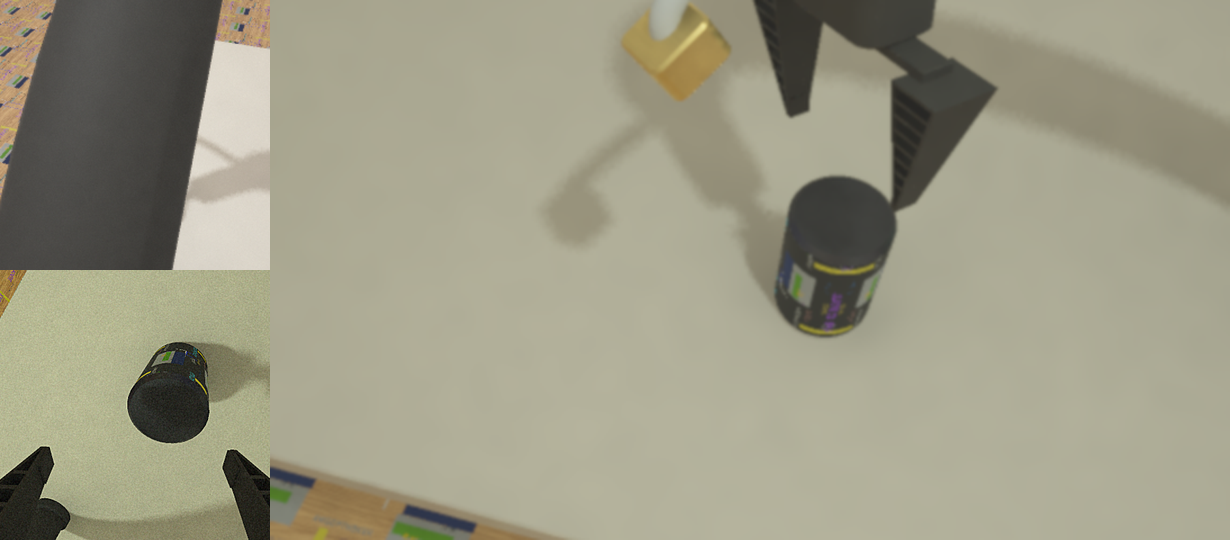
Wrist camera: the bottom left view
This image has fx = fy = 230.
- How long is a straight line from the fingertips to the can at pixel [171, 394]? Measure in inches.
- 3.1 in
